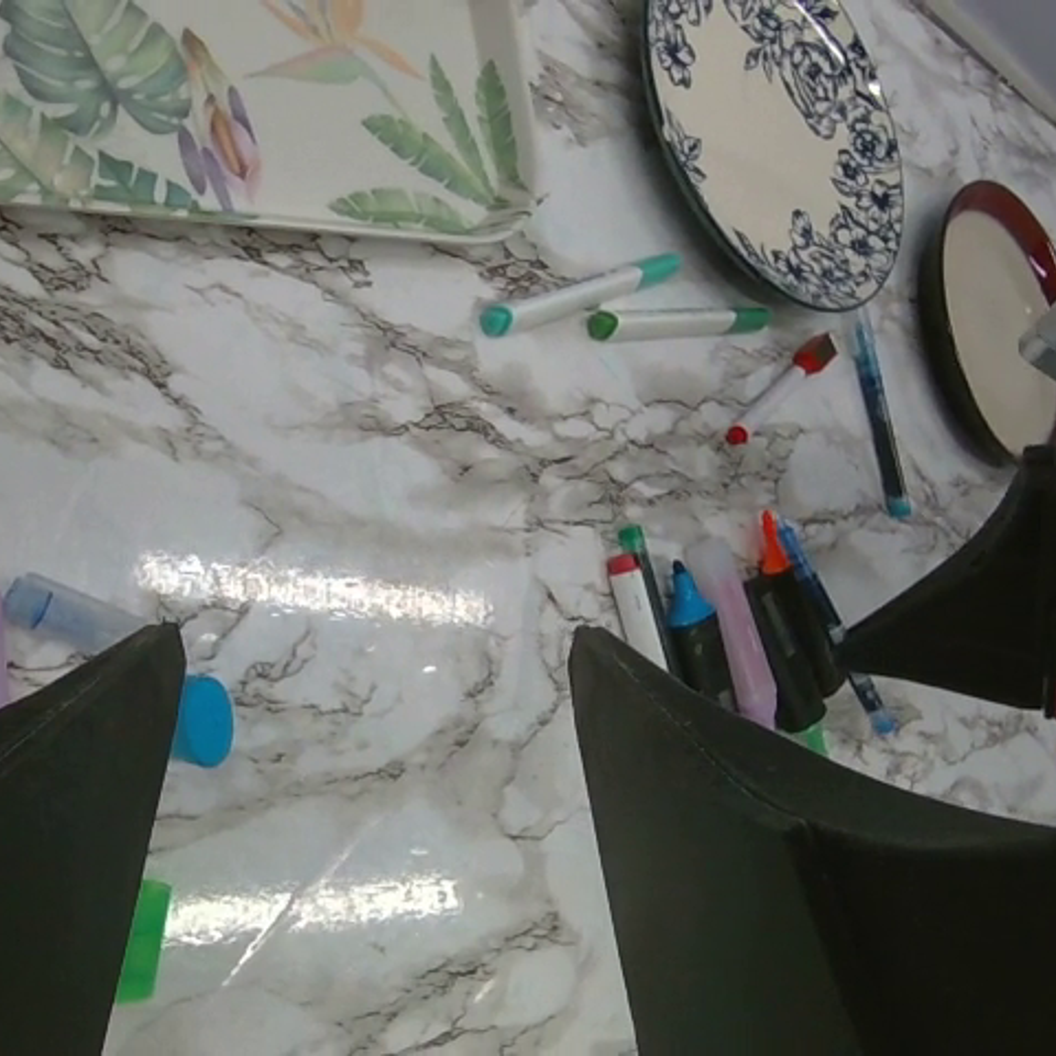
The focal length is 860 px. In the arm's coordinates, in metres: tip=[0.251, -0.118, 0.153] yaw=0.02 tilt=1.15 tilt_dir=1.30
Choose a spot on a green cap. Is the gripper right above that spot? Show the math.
Green cap: pixel (155, 925)
Where the gripper would land: (151, 671)
Gap right in the picture ~ 0.003 m
Gap up in the picture ~ -0.072 m
Picture right, in the arm's axes = (cos(yaw), sin(yaw)) = (cos(0.02), sin(0.02)) = (1.000, 0.020)
Picture up, in the arm's axes = (-sin(yaw), cos(yaw)) = (-0.020, 1.000)
Move = gap right * picture right + gap up * picture up = 0.003 * (1.000, 0.020) + (-0.072) * (-0.020, 1.000) = (0.004, -0.072) m
Goal = tip + move = (0.251, -0.118) + (0.004, -0.072) = (0.255, -0.190) m
Length of the move = sqrt(0.004**2 + (-0.072)**2) = 0.072 m
Lined up (within 0.02 m)? 0.072 >= 0.02, so no
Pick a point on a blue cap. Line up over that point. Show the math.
Blue cap: pixel (203, 735)
Where the gripper would land: (151, 671)
Gap right in the picture ~ 0.008 m
Gap up in the picture ~ -0.018 m
Picture right, in the arm's axes = (cos(yaw), sin(yaw)) = (cos(0.02), sin(0.02)) = (1.000, 0.020)
Picture up, in the arm's axes = (-sin(yaw), cos(yaw)) = (-0.020, 1.000)
Move = gap right * picture right + gap up * picture up = 0.008 * (1.000, 0.020) + (-0.018) * (-0.020, 1.000) = (0.008, -0.018) m
Goal = tip + move = (0.251, -0.118) + (0.008, -0.018) = (0.259, -0.136) m
Length of the move = sqrt(0.008**2 + (-0.018)**2) = 0.01970 m
Already lined up (within 0.02 m)? 0.01970 < 0.02, so yes
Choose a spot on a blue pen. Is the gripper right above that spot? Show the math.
Blue pen: pixel (786, 533)
Where the gripper would land: (151, 671)
Gap right in the picture ~ 0.306 m
Gap up in the picture ~ 0.073 m
Picture right, in the arm's axes = (cos(yaw), sin(yaw)) = (cos(0.02), sin(0.02)) = (1.000, 0.020)
Picture up, in the arm's axes = (-sin(yaw), cos(yaw)) = (-0.020, 1.000)
Move = gap right * picture right + gap up * picture up = 0.306 * (1.000, 0.020) + 0.073 * (-0.020, 1.000) = (0.305, 0.079) m
Goal = tip + move = (0.251, -0.118) + (0.305, 0.079) = (0.556, -0.039) m
Length of the move = sqrt(0.305**2 + 0.079**2) = 0.315 m
Lined up (within 0.02 m)? 0.315 >= 0.02, so no
